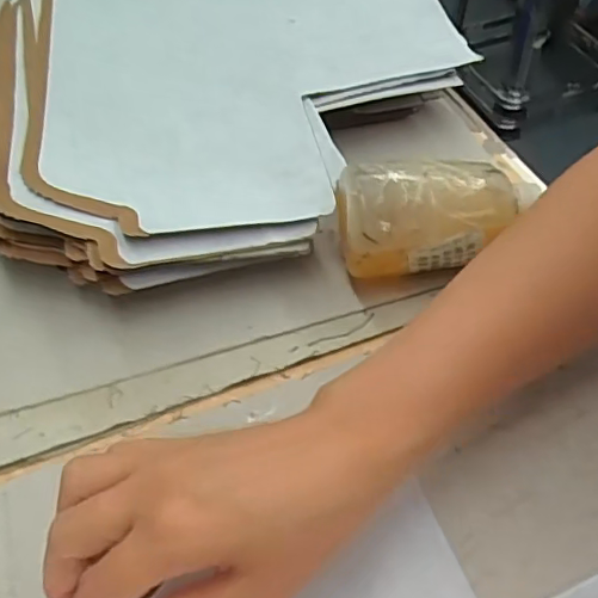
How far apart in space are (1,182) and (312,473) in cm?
27.9

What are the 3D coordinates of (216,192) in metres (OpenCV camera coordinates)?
(-0.050, -0.065, 0.409)

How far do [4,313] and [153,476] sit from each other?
0.192 metres

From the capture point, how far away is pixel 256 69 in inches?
18.62

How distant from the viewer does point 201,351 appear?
381 millimetres

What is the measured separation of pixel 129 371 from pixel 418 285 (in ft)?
0.568

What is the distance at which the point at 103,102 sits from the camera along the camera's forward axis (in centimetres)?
46.0

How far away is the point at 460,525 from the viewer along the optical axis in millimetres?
312

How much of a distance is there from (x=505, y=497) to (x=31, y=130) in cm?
36.6

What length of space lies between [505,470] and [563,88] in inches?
55.59

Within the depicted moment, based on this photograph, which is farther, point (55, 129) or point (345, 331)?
point (55, 129)

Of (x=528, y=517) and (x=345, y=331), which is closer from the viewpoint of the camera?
(x=528, y=517)

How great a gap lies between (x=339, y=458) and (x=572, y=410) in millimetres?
147

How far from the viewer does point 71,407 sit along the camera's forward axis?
0.367 m

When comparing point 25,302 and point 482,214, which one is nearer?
point 482,214

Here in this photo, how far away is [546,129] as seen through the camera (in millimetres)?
1538

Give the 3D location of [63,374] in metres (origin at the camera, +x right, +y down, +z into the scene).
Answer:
(-0.133, 0.042, 0.380)

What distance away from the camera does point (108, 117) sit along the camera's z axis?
0.451 meters

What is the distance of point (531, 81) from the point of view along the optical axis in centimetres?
152.4

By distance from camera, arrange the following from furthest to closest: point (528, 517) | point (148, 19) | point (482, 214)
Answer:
point (148, 19) → point (482, 214) → point (528, 517)

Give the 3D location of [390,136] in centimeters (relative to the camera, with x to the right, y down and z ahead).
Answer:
(6.7, -11.9, 48.7)

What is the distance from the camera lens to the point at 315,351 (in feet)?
1.234

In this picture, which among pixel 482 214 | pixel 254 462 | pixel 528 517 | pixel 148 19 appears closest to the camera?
pixel 254 462
